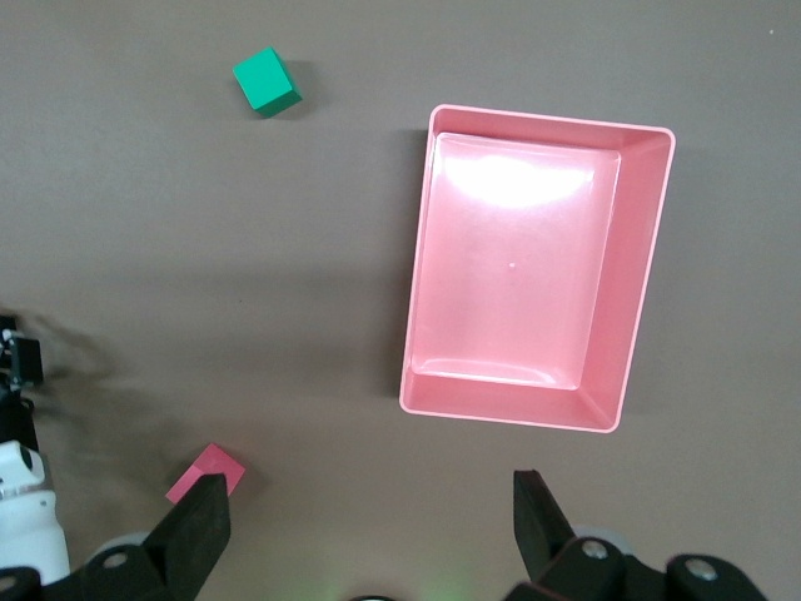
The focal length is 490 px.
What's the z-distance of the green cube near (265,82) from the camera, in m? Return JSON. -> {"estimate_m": 0.519}
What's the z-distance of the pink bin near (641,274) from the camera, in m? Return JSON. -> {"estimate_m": 0.506}
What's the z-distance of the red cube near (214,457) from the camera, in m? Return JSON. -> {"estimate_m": 0.638}
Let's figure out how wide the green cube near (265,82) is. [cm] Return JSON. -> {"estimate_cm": 5.5}
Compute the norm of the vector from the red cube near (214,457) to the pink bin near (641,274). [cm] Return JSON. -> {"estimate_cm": 56.8}
